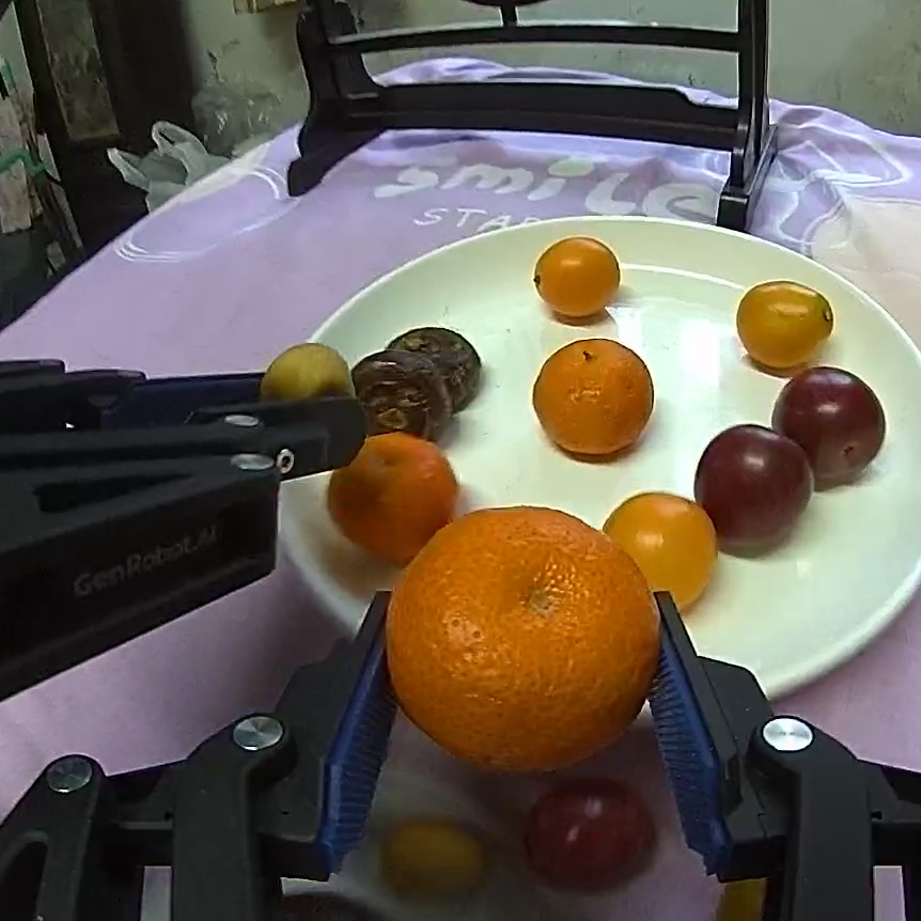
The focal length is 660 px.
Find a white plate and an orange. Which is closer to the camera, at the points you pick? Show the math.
White plate: pixel (797, 609), depth ≈ 18.8 cm
Orange: pixel (518, 628), depth ≈ 9.4 cm
Comparison: 9.4 < 18.8
Closer to the camera: orange
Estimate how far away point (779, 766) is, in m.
0.068
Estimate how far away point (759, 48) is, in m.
0.327
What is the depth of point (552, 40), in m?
0.387
